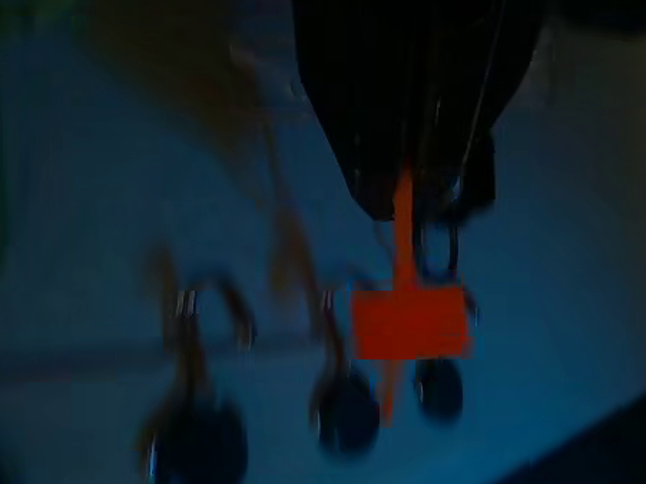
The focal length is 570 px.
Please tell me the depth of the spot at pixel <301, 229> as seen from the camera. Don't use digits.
One hundred forty-nine millimetres.
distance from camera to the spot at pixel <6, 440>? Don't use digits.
Ninety-five millimetres.
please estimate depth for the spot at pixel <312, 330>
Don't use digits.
One hundred forty-six millimetres.
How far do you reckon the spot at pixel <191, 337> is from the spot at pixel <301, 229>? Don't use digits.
Forty-two millimetres.
